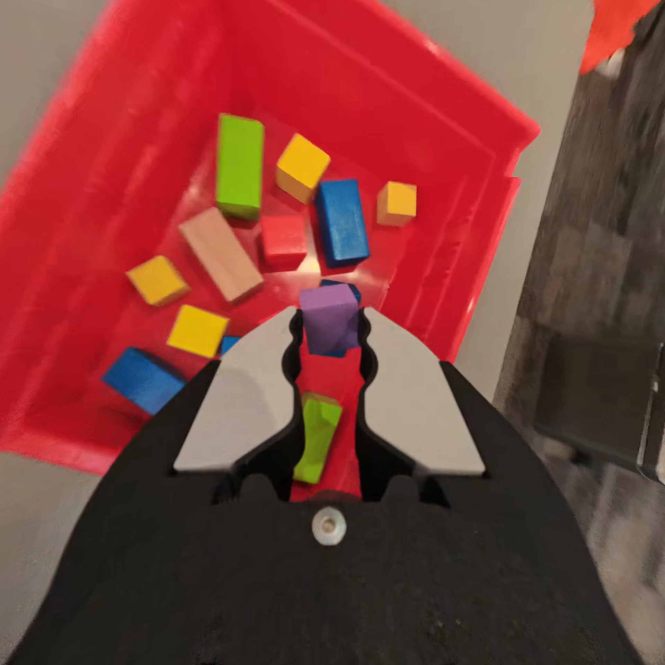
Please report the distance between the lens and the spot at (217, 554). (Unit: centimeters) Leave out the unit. 4.5
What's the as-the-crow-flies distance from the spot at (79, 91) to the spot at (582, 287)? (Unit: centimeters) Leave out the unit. 158.6
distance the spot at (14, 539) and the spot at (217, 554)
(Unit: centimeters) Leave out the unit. 27.8
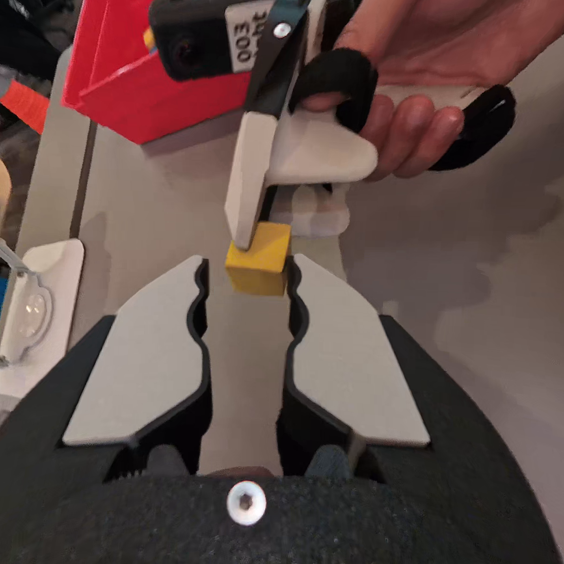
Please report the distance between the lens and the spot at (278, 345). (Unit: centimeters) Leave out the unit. 27.6
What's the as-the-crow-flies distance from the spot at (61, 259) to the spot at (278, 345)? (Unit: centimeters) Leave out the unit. 37.2
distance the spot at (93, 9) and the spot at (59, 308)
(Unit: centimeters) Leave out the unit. 39.2
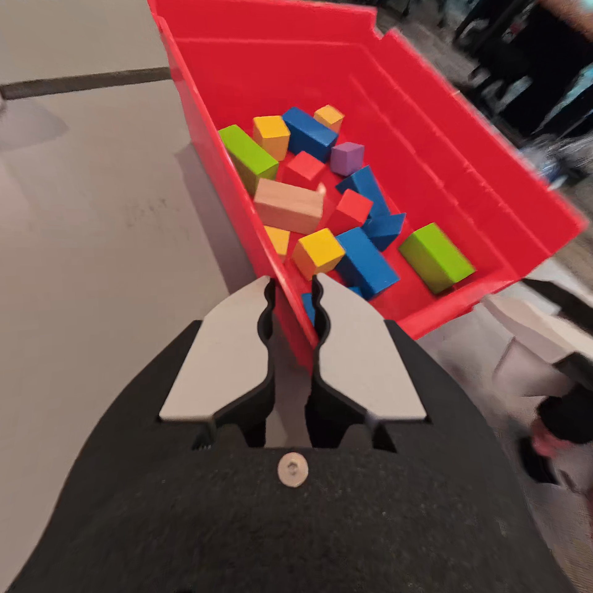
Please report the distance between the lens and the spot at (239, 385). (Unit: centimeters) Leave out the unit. 7.0
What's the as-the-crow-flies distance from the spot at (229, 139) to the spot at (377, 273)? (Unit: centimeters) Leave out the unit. 18.4
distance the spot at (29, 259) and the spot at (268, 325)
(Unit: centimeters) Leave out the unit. 21.0
